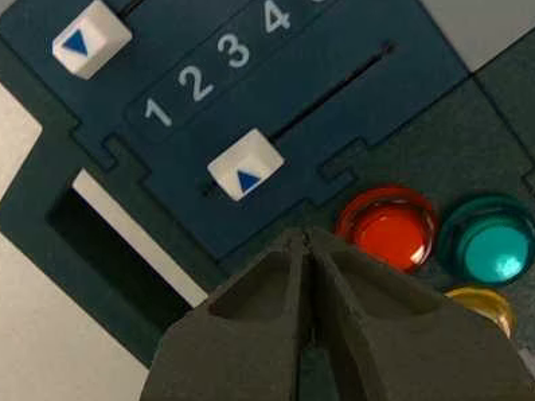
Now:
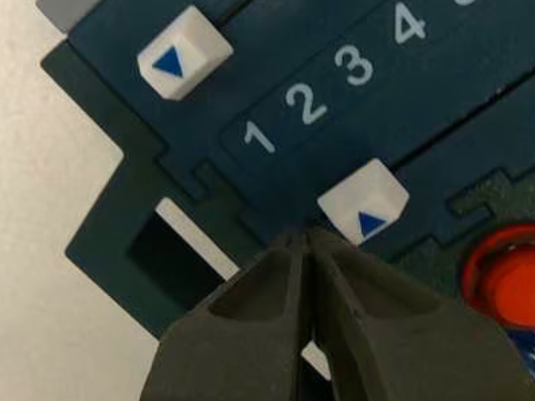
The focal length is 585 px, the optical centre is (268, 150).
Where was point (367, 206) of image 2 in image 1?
[244, 165]
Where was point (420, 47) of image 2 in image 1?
[286, 36]
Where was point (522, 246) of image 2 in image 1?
[384, 205]
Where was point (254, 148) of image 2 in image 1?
[154, 122]
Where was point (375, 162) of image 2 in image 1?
[254, 131]
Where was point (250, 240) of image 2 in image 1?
[152, 203]
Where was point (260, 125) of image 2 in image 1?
[158, 102]
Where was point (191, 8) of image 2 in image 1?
[97, 0]
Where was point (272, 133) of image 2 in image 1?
[168, 109]
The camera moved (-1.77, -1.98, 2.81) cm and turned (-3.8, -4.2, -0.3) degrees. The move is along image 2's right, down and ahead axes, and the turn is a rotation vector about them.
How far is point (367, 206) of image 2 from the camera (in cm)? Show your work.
Same point in image 1: (244, 165)
Lens distortion: small
Corrected for the turn = (244, 165) rotated by (3.8, 4.2, 0.3) degrees = (287, 126)
Disparity in x = 287 − 367 = -80 px
Pixels from centre = 287 − 268 = 19 px
Depth = (focal length × move right − pixels from centre × move ahead) ÷ disparity = (585 × (-1.77) − 19 × 2.81) ÷ (-80) = (-1035.45 − 53.39) ÷ (-80) = -1088.84 ÷ (-80) = 13.6 cm
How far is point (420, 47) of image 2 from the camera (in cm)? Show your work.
Same point in image 1: (286, 36)
Lens distortion: small
Corrected for the turn = (286, 36) rotated by (3.8, 4.2, 0.3) degrees = (330, -5)
Disparity in x = 330 − 420 = -90 px
Pixels from centre = 330 − 268 = 62 px
Depth = (focal length × move right − pixels from centre × move ahead) ÷ disparity = (585 × (-1.77) − 62 × 2.81) ÷ (-90) = (-1035.45 − 174.22) ÷ (-90) = -1209.67 ÷ (-90) = 13.4 cm
